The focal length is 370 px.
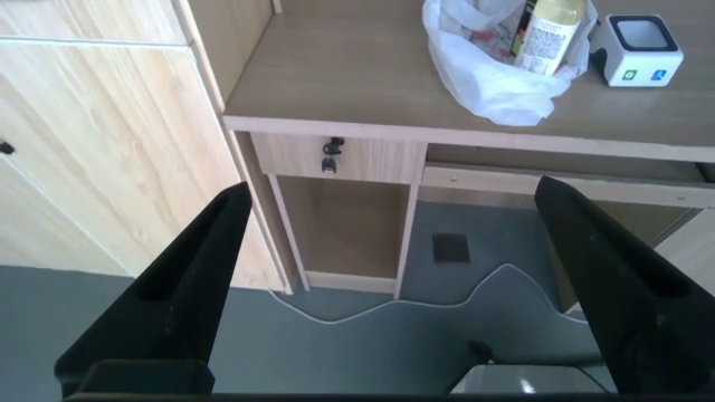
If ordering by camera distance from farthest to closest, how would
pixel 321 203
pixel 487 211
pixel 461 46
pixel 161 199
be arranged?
pixel 487 211
pixel 321 203
pixel 161 199
pixel 461 46

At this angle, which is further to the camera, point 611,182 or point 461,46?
point 611,182

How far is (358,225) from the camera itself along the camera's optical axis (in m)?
1.108

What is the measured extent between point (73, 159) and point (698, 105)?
1.047m

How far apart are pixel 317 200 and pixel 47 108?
0.641 m

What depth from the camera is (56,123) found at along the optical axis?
0.603 m

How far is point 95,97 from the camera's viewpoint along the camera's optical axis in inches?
21.92

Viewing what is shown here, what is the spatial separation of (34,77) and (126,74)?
0.144 metres

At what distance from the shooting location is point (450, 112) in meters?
0.566

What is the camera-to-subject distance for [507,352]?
102.1 cm

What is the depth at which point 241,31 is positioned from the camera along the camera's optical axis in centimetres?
60.9

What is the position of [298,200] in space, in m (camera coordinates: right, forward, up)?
(-0.140, 0.874, 0.016)

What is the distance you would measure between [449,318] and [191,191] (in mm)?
771

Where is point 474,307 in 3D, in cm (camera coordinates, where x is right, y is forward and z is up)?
(34.0, 109.3, -29.5)

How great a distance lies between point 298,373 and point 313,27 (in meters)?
0.834

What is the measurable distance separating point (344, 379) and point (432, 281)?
1.254 ft

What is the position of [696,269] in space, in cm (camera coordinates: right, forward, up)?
(73.3, 81.3, -13.5)

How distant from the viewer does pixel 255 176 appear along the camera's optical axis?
0.697 meters

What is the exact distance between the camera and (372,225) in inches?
43.63

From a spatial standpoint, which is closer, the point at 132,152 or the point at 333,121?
the point at 333,121

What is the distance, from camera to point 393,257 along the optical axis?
1.042 m

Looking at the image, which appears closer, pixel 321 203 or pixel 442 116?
pixel 442 116

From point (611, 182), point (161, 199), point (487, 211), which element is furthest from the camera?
point (487, 211)
